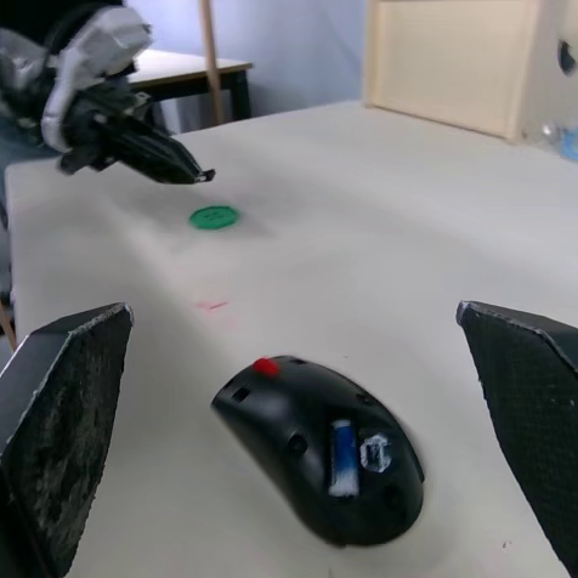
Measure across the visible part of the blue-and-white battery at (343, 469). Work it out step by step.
Real span ≈ 3.1 cm
Edge pixels: (343, 419), (343, 497)
Apparent span = 497 - 419 = 78 px
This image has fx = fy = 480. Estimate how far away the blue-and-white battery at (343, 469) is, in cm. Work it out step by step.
Distance from the camera = focal length * real span / apparent span = 480 * 3.1 / 78 = 19.1 cm
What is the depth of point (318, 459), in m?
0.190
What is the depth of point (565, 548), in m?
0.070
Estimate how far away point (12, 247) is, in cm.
45.5
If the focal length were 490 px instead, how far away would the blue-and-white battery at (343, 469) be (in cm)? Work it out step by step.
Distance from the camera = focal length * real span / apparent span = 490 * 3.1 / 78 = 19.5 cm
